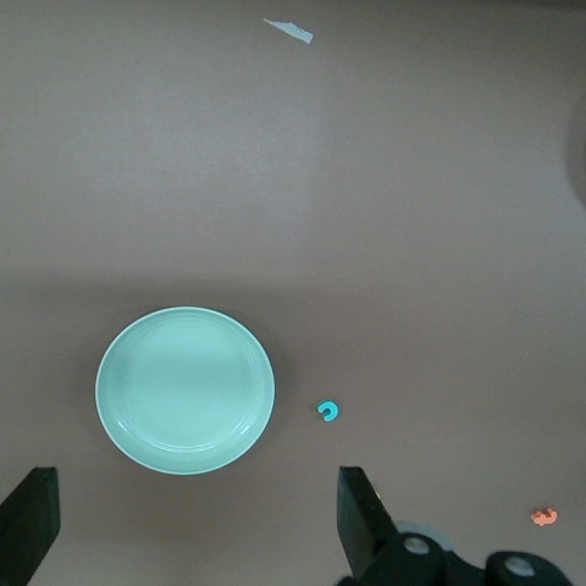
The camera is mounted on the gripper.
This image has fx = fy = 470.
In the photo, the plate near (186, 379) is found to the left of the gripper.
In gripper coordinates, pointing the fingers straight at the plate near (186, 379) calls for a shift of 0.040 meters to the left and 0.064 meters down.
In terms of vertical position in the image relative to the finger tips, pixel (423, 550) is further down.
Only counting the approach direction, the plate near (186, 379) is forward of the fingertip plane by 0.376 meters.
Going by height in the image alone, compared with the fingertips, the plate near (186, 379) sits higher.
